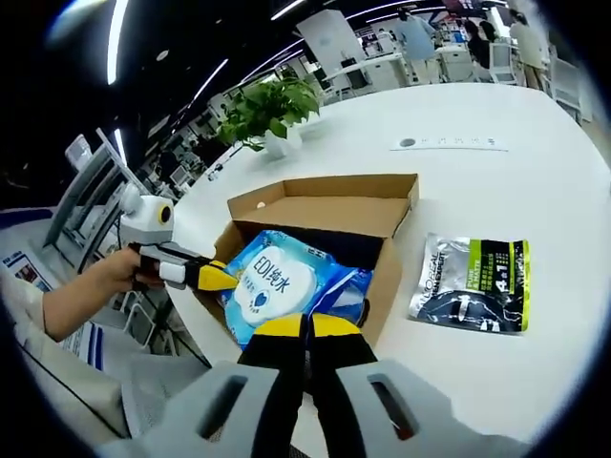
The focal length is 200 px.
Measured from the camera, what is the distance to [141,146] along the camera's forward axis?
4.339 metres

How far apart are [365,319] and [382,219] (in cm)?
11.7

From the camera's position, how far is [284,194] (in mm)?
460

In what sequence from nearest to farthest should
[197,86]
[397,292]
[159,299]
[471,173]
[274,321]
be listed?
[274,321] → [397,292] → [471,173] → [159,299] → [197,86]

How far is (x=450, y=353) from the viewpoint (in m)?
0.137

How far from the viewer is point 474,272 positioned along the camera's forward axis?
6.83 inches

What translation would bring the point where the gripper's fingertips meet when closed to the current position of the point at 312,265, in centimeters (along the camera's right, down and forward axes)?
(-0.6, -2.3, 3.0)

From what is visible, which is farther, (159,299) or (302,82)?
(159,299)

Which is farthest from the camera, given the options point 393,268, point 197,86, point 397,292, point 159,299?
point 197,86

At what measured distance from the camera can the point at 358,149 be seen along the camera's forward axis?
0.490 meters

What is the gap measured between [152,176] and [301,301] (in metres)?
6.609

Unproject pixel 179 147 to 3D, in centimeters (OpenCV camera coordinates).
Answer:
(-401.9, -245.4, 506.6)

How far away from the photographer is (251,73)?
473.4 cm

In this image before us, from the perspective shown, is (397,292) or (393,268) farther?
(397,292)

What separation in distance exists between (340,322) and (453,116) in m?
0.598

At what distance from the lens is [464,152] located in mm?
295

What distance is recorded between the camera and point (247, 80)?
4863mm

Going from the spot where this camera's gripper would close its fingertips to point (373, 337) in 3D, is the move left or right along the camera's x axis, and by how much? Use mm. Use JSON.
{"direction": "right", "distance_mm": 57}

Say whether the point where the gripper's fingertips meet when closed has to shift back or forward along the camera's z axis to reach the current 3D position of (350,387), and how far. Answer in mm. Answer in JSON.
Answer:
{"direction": "back", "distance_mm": 81}

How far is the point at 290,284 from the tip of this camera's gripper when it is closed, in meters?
0.035

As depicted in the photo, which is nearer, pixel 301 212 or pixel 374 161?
pixel 301 212

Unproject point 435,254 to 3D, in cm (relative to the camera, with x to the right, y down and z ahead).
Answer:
(16.7, 3.8, 21.9)

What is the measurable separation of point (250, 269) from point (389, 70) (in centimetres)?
315.3

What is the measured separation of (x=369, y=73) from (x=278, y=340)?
330.0 cm

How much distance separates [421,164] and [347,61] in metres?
5.272

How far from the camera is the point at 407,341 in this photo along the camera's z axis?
0.570 ft

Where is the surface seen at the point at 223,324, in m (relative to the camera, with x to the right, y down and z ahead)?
(-0.100, 0.121, 0.207)
